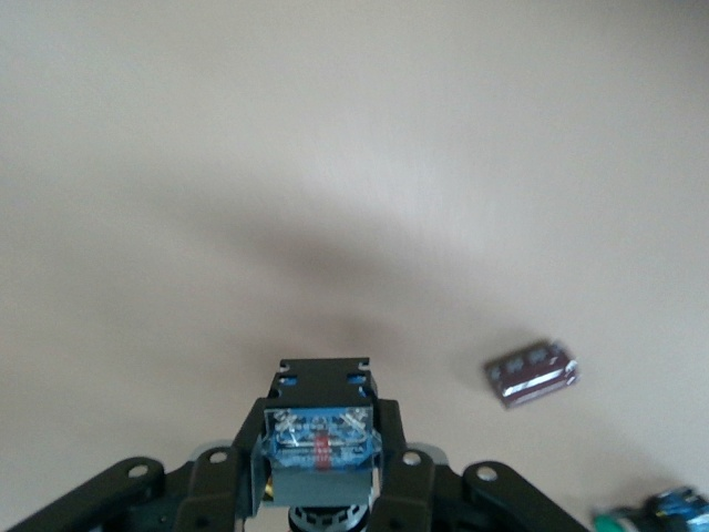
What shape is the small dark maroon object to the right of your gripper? Cylindrical
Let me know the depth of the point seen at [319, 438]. 13.3 centimetres
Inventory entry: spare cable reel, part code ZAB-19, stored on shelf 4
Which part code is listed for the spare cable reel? ZAB-19
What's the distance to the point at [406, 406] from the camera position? 30.5 centimetres
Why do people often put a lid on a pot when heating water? A lid traps heat and steam, so the water boils faster.
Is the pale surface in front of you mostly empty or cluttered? Empty
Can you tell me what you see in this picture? A black gripper with a translucent blue housing reaches over a plain pale surface, with a small dark maroon cylinder on the right and a partly visible blue, black and green object in the bottom-right corner.
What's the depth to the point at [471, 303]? 29.5 centimetres
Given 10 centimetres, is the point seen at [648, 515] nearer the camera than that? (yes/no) no
